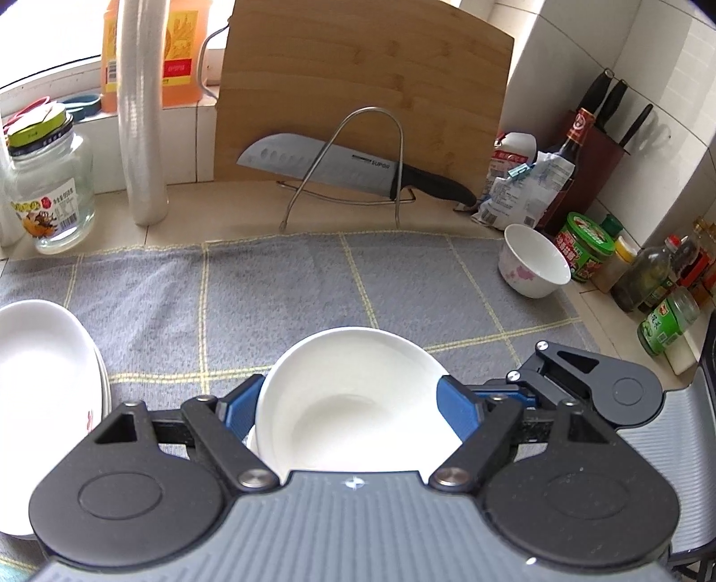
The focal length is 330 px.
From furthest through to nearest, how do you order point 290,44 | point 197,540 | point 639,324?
point 639,324 → point 290,44 → point 197,540

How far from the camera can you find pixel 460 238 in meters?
0.447

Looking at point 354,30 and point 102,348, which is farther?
point 354,30

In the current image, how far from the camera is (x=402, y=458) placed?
15.6 cm

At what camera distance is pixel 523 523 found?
4.3cm

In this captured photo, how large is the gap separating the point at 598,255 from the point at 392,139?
14.99 inches

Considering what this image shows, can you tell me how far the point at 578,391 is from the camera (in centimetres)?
14.1

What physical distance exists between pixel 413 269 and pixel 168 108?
35.5 cm

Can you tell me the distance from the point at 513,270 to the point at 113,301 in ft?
1.445

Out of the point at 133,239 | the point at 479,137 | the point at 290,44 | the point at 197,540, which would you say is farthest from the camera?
the point at 479,137

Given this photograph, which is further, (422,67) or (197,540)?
(422,67)

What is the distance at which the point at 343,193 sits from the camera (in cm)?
44.1

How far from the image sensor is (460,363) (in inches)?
12.18

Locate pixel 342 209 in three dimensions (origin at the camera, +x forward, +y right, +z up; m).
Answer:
(0.419, -0.016, 0.116)

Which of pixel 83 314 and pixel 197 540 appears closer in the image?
pixel 197 540

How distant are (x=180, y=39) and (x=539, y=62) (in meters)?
0.520

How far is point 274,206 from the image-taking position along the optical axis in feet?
1.287

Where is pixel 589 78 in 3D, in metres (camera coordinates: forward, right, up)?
(0.402, 0.443, 0.418)

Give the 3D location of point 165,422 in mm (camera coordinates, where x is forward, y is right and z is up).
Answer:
(85, -58, -37)

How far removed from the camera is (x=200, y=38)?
0.845ft

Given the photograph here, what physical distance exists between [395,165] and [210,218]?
0.222 meters

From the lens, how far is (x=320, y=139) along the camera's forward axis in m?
0.324

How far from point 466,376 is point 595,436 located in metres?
0.235
